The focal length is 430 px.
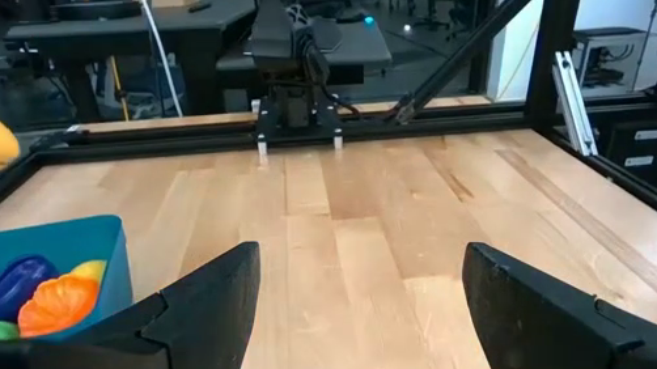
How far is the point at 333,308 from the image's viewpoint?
12.69 inches

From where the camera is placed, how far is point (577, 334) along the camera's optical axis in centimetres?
6.5

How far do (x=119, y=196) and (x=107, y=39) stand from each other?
508 millimetres

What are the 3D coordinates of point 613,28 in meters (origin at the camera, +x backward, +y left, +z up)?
(-3.001, -2.021, 1.112)

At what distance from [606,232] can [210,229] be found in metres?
0.382

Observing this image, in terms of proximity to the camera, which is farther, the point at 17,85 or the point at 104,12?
the point at 17,85

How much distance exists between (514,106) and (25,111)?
3.483m

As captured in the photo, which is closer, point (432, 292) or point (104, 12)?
point (432, 292)

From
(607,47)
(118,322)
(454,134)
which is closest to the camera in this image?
(118,322)

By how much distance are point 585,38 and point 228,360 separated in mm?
3489

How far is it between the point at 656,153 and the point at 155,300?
792mm

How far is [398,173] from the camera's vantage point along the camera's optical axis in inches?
20.54

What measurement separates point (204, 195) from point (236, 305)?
0.424 metres

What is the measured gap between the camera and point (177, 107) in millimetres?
889

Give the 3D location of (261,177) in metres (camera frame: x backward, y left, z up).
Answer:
(-0.526, 0.084, 0.009)

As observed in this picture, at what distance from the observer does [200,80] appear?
87.7 centimetres

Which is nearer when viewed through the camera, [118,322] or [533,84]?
[118,322]

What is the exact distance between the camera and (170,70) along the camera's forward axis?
34.13 inches

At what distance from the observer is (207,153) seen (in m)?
0.601

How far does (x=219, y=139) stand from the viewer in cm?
60.3

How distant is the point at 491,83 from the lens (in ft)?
10.571

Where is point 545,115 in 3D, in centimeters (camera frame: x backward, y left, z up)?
(-62.0, -31.7, 10.1)

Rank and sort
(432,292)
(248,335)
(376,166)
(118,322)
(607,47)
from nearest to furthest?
(118,322), (248,335), (432,292), (376,166), (607,47)
